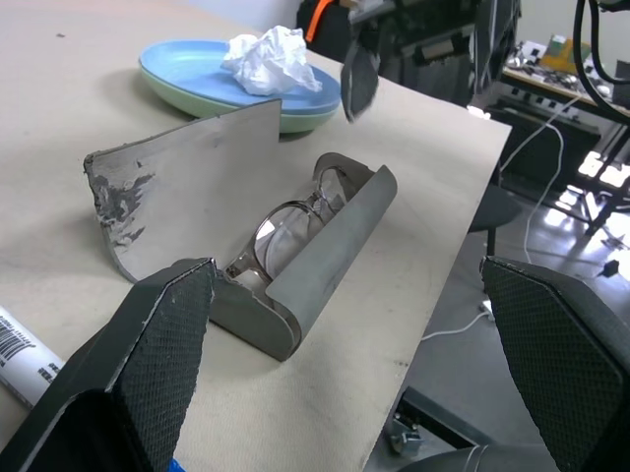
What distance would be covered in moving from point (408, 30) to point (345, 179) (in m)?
0.09

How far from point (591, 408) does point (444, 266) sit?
17.0cm

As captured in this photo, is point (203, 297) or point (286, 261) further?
point (286, 261)

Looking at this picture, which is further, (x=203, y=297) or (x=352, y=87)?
(x=352, y=87)

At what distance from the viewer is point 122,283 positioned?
0.511 ft

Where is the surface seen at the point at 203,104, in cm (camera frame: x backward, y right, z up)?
(-29.4, -8.6, 10.2)

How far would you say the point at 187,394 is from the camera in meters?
0.08

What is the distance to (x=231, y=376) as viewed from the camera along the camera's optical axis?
0.14m

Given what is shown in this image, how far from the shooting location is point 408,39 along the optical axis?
0.20m

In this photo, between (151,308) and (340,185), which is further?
(340,185)

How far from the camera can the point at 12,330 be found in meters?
0.12

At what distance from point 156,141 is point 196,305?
0.10 m

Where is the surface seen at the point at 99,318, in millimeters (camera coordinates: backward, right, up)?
(-141, -79, -30)

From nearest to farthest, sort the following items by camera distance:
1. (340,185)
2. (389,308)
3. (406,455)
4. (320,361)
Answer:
(320,361) → (389,308) → (340,185) → (406,455)

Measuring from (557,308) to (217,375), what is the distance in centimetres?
10.7

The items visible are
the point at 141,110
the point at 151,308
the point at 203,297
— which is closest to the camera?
the point at 151,308

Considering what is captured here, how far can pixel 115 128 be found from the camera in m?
0.26

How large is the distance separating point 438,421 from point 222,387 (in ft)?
2.91

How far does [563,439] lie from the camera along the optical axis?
68mm

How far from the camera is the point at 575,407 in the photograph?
6.6 cm

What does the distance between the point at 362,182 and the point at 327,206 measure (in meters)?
0.04

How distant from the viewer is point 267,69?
35.3 centimetres

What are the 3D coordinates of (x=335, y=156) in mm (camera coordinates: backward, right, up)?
(-255, 13, 53)
